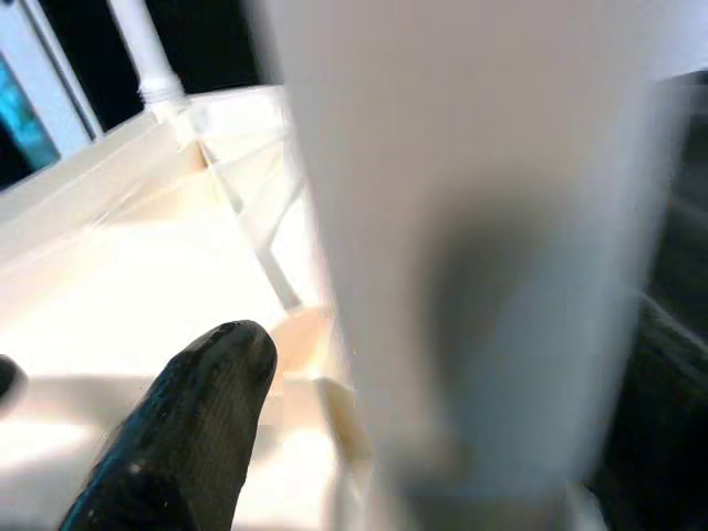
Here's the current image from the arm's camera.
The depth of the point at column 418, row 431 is 66 millimeters.
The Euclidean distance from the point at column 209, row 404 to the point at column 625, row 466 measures 63 millimeters.
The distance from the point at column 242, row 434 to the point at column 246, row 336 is 17 millimeters.
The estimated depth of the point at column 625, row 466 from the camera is 66 millimeters.
